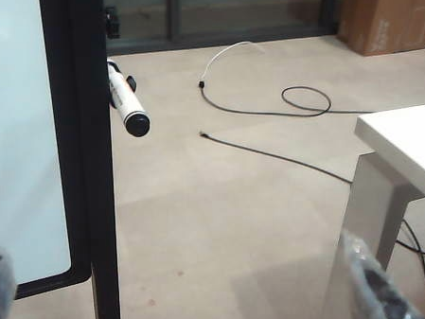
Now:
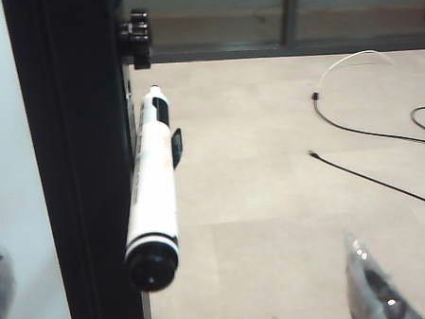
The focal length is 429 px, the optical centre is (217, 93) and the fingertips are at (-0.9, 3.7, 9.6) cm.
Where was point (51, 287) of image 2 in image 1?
[50, 186]
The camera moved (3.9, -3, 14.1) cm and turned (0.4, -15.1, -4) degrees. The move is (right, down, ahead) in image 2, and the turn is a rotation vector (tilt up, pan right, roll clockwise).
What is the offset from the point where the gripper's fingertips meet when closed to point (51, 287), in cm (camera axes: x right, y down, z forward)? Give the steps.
Same point in image 1: (50, 186)
Lens distortion: small
With the camera's turn undone = (50, 186) rotated by (-0.4, 15.1, 4) degrees = (165, 176)
Shift in x = 165 − 51 = 114 px
Pixels from centre = 165 − 217 = -52 px
Depth = (focal length × move right − pixels from centre × move ahead) ÷ shift = (429 × 3.9 − (-52) × 14.1) ÷ 114 = (1673.1 − (-733.2)) ÷ 114 = 2406.3 ÷ 114 = 21.1 cm
Right of the camera = (x − centre x) × depth ÷ focal length = (51 − 217) × 21.1 ÷ 429 = -8.2 cm
Down from the camera = (y − centre y) × depth ÷ focal length = (287 − 93) × 21.1 ÷ 429 = 9.5 cm
From the fingertips = (right, down, depth) − fingertips = (-8.2, 9.5, 21.1) − (-0.9, 3.7, 9.6) = (-7.3, 5.8, 11.5) cm
Between the fingers? no
